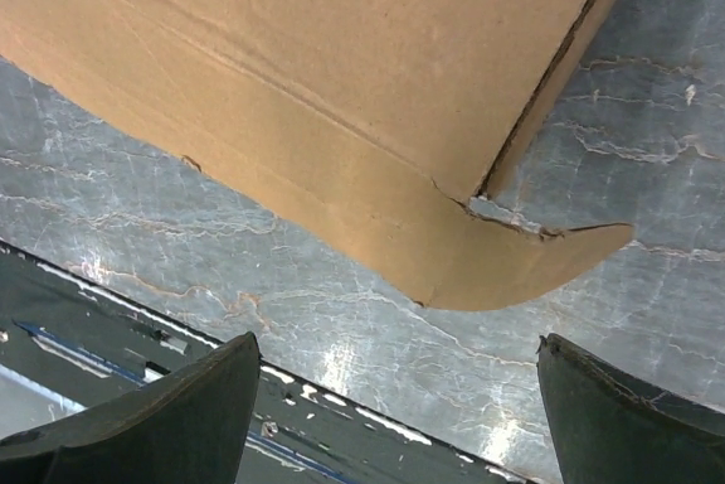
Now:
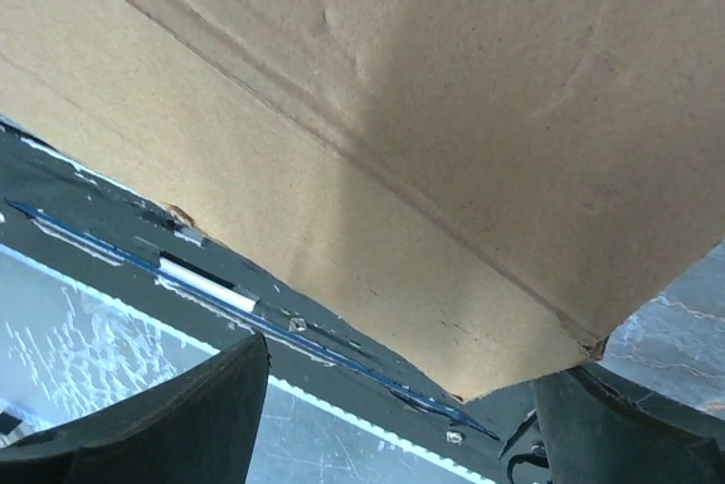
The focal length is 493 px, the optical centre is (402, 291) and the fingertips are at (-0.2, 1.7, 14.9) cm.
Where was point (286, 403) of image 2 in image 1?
out of view
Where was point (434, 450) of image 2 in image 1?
out of view
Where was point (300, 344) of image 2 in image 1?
[271, 449]
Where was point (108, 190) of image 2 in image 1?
[106, 306]
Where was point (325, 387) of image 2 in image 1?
out of view
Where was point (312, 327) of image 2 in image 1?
[283, 430]
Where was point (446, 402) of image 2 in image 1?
out of view
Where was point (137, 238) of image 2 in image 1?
[126, 350]
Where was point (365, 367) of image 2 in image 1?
[334, 471]
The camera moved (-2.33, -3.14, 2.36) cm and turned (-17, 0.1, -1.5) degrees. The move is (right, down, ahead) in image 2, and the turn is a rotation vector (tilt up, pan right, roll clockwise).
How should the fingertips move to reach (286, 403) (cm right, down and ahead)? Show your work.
In image 1: out of view, so can't triangulate
Depth by eye ≈ 37.5 cm
Right of the camera = (x - centre x) * depth / focal length = (286 - 402) * 37.5 / 493 = -8.8 cm
Down from the camera = (y - centre y) * depth / focal length = (403 - 291) * 37.5 / 493 = 8.5 cm
From the fingertips = (right, down, depth) - fingertips = (-8.8, 8.5, 37.5) - (-0.2, 1.7, 14.9) = (-8.6, 6.8, 22.6) cm
Between the fingers? no
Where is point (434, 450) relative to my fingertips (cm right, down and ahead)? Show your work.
In image 1: out of view, so can't triangulate
Depth by eye ≈ 34.4 cm
Right of the camera = (x - centre x) * depth / focal length = (434 - 402) * 34.4 / 493 = 2.2 cm
Down from the camera = (y - centre y) * depth / focal length = (450 - 291) * 34.4 / 493 = 11.1 cm
From the fingertips = (right, down, depth) - fingertips = (2.2, 11.1, 34.4) - (-0.2, 1.7, 14.9) = (2.4, 9.4, 19.5) cm
Between the fingers? no
